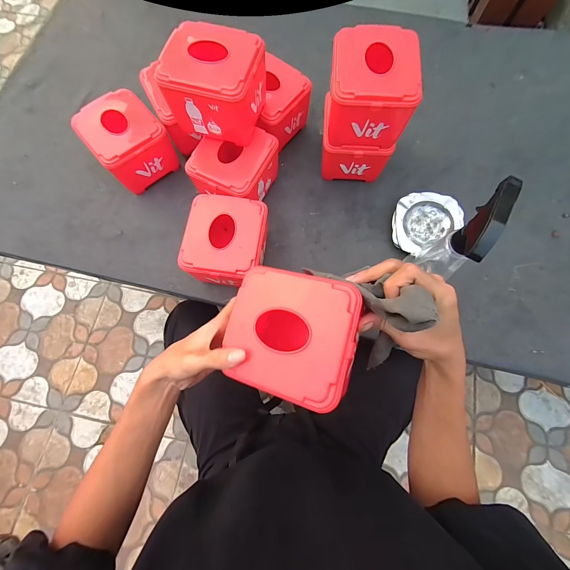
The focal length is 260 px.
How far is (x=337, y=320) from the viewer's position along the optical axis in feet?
0.767

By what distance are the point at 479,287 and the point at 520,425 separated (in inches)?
24.06

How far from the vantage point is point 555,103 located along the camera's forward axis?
1.766 feet

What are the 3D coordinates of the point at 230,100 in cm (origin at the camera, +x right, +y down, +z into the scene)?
(-7.2, -24.2, 34.7)

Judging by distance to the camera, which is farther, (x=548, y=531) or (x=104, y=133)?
(x=548, y=531)

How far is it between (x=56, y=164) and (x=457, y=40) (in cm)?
88.2

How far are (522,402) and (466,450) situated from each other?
715 millimetres

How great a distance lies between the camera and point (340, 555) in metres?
0.214

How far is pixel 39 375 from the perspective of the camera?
80.8 centimetres

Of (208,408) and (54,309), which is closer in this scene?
(208,408)

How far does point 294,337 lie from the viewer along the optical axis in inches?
9.67

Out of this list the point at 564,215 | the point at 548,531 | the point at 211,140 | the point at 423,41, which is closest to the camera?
the point at 211,140

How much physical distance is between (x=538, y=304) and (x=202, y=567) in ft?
1.898

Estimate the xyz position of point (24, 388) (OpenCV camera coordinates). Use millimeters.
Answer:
(-786, 313, 797)

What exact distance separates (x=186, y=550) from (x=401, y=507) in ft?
0.691

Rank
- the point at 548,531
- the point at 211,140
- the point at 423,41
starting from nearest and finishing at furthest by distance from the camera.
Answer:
the point at 211,140, the point at 423,41, the point at 548,531

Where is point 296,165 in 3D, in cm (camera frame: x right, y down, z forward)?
(2.2, -23.7, 52.6)

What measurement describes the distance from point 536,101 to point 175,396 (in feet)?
2.824

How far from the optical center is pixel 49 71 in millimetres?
566

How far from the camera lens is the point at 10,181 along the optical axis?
1.657 ft

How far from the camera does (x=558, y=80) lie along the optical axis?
55.6 cm

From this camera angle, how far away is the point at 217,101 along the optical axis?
1.152ft

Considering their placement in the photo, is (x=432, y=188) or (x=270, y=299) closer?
(x=270, y=299)
